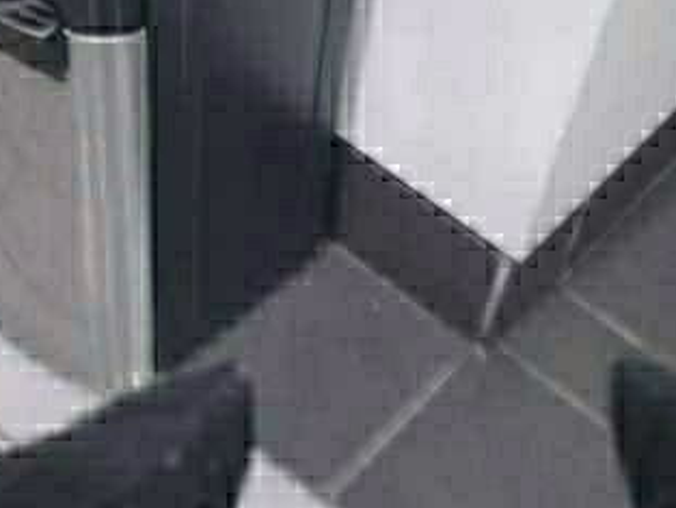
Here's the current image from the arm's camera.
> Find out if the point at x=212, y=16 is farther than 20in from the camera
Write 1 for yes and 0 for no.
1
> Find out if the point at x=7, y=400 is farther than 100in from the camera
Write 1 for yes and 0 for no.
0
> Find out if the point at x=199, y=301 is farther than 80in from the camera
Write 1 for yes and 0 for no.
0
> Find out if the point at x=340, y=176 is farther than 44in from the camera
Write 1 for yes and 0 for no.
1
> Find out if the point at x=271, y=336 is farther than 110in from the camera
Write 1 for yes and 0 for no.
0
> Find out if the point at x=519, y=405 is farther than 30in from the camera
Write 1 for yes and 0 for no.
1
